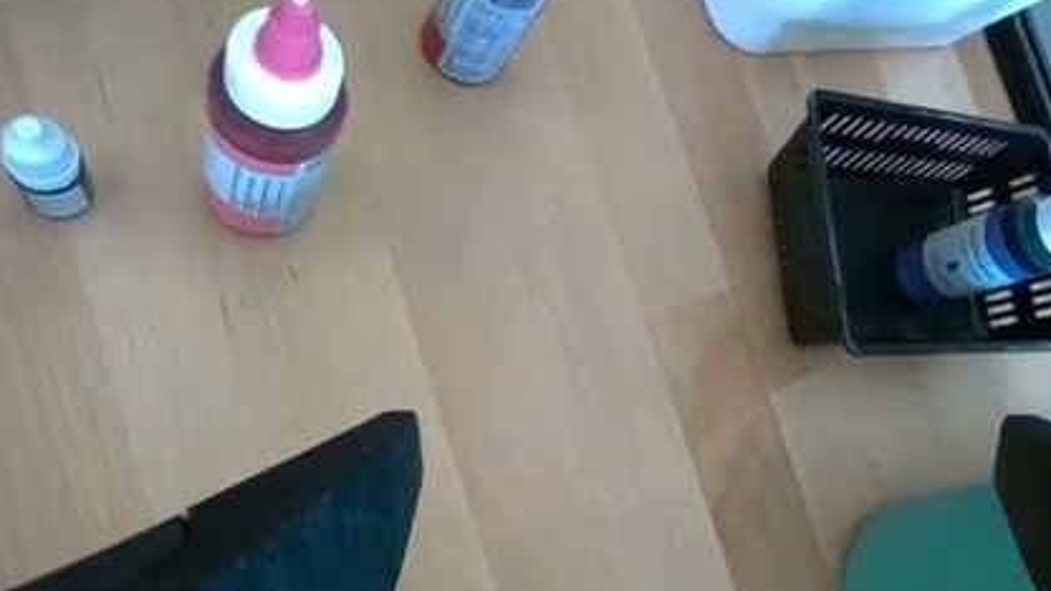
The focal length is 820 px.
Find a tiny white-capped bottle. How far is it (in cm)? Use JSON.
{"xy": [41, 155], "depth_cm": 22.2}
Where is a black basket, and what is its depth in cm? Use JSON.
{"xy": [888, 167], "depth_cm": 41.0}
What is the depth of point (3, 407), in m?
0.238
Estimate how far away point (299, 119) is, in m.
0.208
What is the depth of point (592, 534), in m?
0.313
